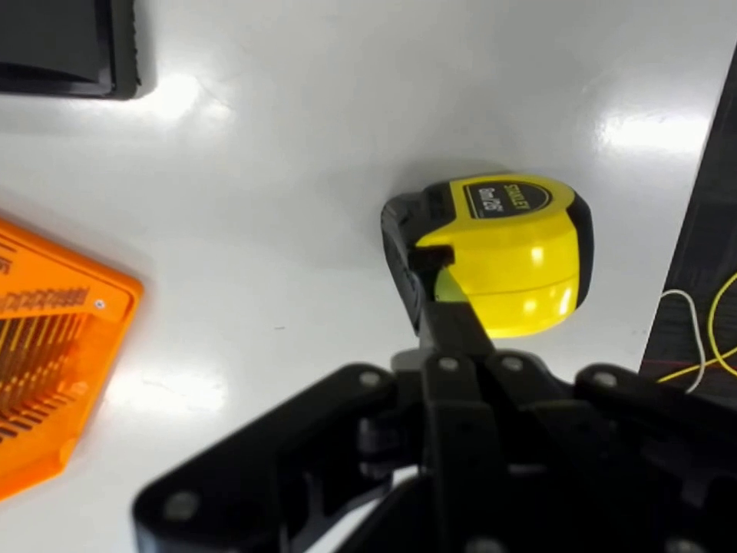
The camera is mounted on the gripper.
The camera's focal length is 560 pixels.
1. Distance of the case located at (x=516, y=273) relative to the table located at (x=277, y=253)? Round it.
12 cm
2. Need depth of the case located at (x=516, y=273) from the camera. Round it.
21 cm
3. Guess how far the table located at (x=277, y=253) is from the lens. Round it.
27 cm
4. Find the distance between pixel (x=105, y=238) and the camera. Round it.
26 cm
